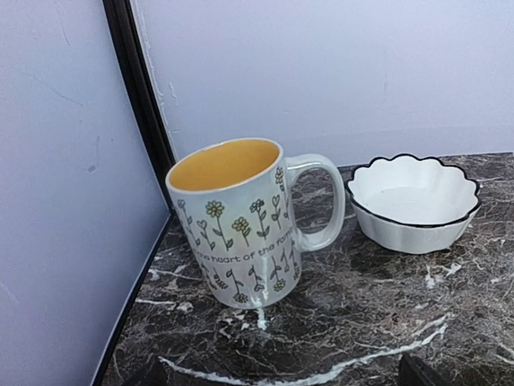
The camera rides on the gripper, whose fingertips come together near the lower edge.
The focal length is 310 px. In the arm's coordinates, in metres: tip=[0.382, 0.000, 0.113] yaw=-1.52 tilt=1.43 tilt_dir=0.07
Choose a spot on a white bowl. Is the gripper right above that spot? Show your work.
White bowl: at (415, 206)
Spot straight below the gripper: below the image
Offset right in the image ~ 0.139 m
Offset up in the image ~ 0.223 m
Image right, in the arm's axes = (cos(yaw), sin(yaw)) = (cos(-1.52), sin(-1.52)) = (0.051, -0.999)
Image up, in the arm's axes = (-sin(yaw), cos(yaw)) = (0.999, 0.051)
Move = offset right * image right + offset up * image up = 0.139 * (0.051, -0.999) + 0.223 * (0.999, 0.051) = (0.230, -0.127) m
Goal = tip + move = (0.382, 0.000) + (0.230, -0.127) = (0.612, -0.127) m
Distance to move = sqrt(0.230**2 + (-0.127)**2) = 0.263 m
Lined up (within 0.02 m)? 0.263 >= 0.02, so no
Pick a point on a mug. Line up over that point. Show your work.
Mug: at (230, 188)
Spot straight below the gripper: below the image
Offset right in the image ~ -0.028 m
Offset up in the image ~ 0.115 m
Image right, in the arm's axes = (cos(yaw), sin(yaw)) = (cos(-1.52), sin(-1.52)) = (0.051, -0.999)
Image up, in the arm's axes = (-sin(yaw), cos(yaw)) = (0.999, 0.051)
Move = offset right * image right + offset up * image up = -0.028 * (0.051, -0.999) + 0.115 * (0.999, 0.051) = (0.113, 0.034) m
Goal = tip + move = (0.382, 0.000) + (0.113, 0.034) = (0.495, 0.034) m
Distance to move = sqrt(0.113**2 + 0.034**2) = 0.118 m
Lined up before moving (within 0.02 m)? 0.118 >= 0.02, so no
